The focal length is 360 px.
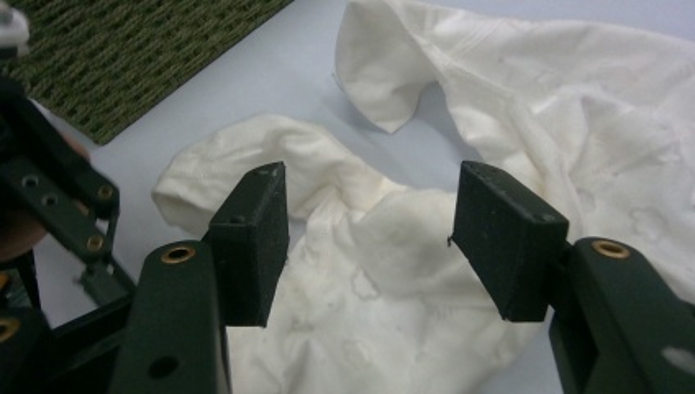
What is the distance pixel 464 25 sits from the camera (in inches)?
7.81

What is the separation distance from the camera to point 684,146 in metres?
0.164

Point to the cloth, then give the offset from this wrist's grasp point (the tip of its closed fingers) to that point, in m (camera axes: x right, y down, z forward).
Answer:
[576,107], offset (0.119, -0.056, 0.084)

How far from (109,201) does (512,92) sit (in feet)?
0.686

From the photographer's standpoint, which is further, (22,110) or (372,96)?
(372,96)

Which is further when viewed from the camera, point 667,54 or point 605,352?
point 667,54

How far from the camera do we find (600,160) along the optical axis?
0.176 meters

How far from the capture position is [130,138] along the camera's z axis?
0.321m

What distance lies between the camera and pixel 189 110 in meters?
0.316

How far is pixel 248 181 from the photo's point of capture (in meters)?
0.096

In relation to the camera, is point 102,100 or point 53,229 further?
point 102,100

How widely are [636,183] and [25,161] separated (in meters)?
0.265

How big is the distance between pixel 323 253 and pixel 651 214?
15.6cm

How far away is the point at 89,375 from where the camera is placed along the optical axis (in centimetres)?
6.6

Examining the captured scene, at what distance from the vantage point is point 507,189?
0.287ft

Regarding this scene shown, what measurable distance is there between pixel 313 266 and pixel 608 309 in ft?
0.514

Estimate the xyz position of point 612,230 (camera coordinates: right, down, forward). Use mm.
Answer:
(120, 15, 159)

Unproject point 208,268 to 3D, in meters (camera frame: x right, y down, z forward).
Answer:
(-0.026, 0.014, 0.068)
